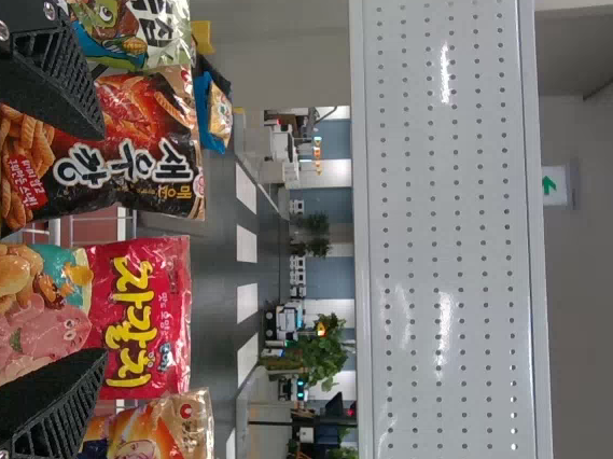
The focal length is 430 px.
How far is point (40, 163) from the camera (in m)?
0.389
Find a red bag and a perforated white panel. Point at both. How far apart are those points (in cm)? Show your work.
Red bag: pixel (64, 321), depth ≈ 36.8 cm
Perforated white panel: pixel (451, 245), depth ≈ 44.3 cm
Offset in the image plane ≈ 37.5 cm
Depth offset = 44.3 − 36.8 = 7.5 cm
Total distance = √(offset in the image plane² + depth offset²) = √(37.5² + 7.5²) = 38.2 cm
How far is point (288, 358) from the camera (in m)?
7.581
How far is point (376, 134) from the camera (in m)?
0.454
